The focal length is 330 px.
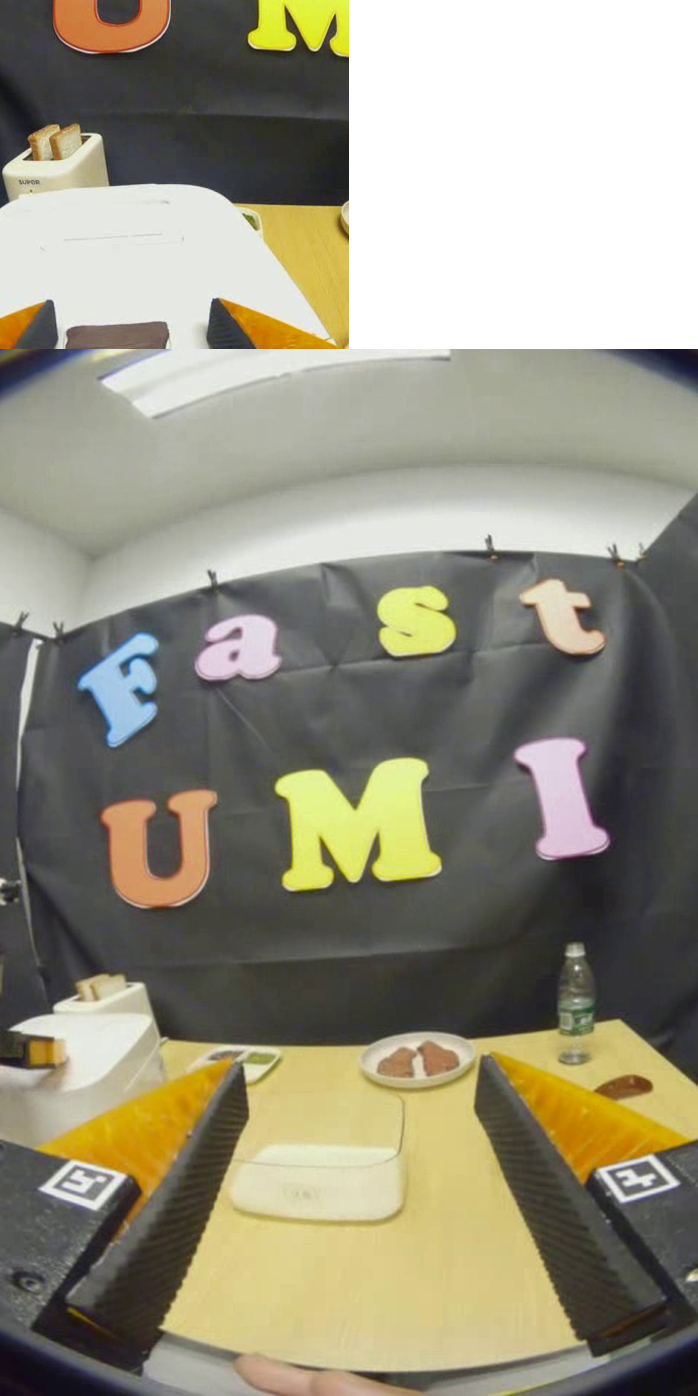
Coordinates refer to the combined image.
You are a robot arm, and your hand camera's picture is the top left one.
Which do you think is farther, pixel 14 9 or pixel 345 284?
pixel 14 9

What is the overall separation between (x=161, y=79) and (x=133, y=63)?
76 millimetres

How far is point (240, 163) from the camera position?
2.502ft

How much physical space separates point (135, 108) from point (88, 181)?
28.3cm

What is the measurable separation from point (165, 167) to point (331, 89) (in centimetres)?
46.3

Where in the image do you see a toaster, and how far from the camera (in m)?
(56, 167), 0.449 m

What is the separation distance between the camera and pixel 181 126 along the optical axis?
2.420 feet

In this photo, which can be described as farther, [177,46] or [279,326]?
[177,46]

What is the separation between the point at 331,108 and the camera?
2.272 feet

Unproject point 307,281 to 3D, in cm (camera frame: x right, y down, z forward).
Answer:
(20.3, 18.1, 43.2)

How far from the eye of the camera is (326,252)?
0.50 metres

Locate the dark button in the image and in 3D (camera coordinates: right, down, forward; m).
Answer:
(117,338), at (-0.028, 0.097, 0.145)

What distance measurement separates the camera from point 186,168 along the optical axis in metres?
0.78

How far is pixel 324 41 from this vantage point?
64.3 centimetres

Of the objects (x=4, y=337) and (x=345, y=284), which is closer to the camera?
(x=4, y=337)

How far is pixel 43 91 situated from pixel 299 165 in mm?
654

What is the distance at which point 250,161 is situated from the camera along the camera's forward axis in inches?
29.90

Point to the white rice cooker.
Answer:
[124,255]

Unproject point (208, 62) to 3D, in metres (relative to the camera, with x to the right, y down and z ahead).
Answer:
(0.081, -0.284, 0.681)

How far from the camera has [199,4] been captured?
24.78 inches
